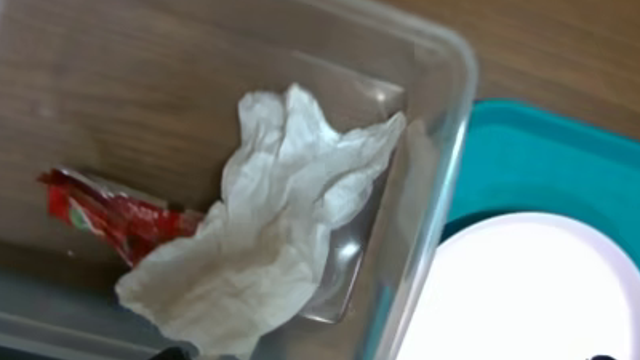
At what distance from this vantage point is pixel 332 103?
32.5 cm

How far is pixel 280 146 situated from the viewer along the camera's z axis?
303 mm

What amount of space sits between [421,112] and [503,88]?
7.8 cm

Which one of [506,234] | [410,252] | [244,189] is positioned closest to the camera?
[410,252]

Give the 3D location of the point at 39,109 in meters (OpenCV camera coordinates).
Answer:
(-0.160, -0.040, 0.324)

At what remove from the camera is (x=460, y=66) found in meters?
0.23

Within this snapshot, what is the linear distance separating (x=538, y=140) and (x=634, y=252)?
10.5 centimetres

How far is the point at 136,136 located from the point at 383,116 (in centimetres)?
14.8

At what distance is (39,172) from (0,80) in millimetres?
55

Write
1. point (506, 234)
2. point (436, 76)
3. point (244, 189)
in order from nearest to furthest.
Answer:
point (436, 76) < point (244, 189) < point (506, 234)

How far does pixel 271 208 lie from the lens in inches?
11.50

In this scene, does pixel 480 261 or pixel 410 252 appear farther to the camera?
pixel 480 261

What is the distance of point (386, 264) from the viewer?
0.29 meters

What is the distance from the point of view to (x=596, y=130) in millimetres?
316

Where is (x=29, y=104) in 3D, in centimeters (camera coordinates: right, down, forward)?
(-16.5, -4.3, 32.3)

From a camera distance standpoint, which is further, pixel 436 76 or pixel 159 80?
pixel 159 80

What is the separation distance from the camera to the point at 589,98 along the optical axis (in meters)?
0.33

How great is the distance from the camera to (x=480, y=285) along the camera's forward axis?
0.33 metres

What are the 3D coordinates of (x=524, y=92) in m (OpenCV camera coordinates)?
(0.135, -0.058, 0.331)

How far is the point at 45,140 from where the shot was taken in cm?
32.4

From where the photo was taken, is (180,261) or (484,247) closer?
(180,261)

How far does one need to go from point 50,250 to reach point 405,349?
0.22m

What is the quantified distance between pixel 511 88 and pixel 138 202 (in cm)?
23.9
